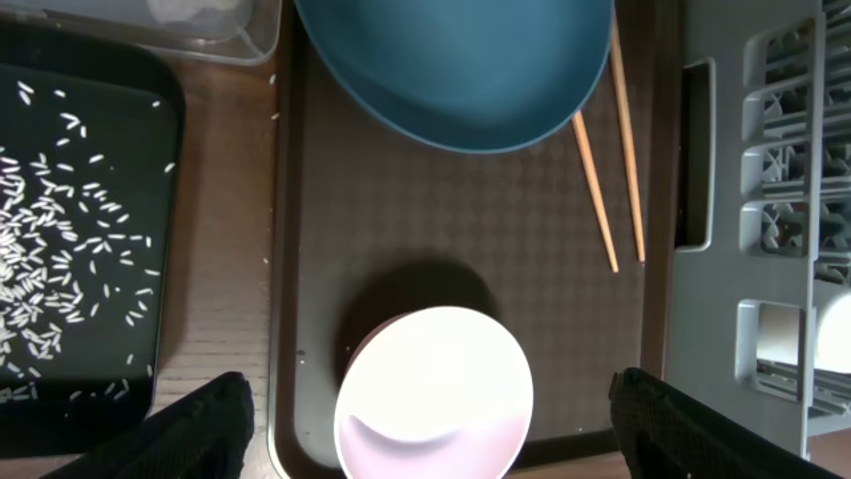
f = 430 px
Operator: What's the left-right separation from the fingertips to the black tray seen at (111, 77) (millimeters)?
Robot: Should be 163 mm to the left.
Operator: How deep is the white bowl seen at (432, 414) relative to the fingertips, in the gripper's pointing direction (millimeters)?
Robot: Roughly 132 mm ahead of the tips.
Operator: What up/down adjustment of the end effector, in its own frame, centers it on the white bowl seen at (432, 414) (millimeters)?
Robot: The gripper's vertical error to the white bowl seen at (432, 414), expressed in its own frame, is 153 mm down.
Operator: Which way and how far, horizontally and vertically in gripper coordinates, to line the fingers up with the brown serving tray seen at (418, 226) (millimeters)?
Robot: To line the gripper up with the brown serving tray seen at (418, 226) in its own frame, it should move 7 mm to the left and 45 mm down.
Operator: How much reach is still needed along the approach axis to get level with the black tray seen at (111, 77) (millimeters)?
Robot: Approximately 163 mm.
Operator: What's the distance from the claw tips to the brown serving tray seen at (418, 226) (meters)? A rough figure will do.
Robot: The fingertips are 0.19 m from the brown serving tray seen at (418, 226).
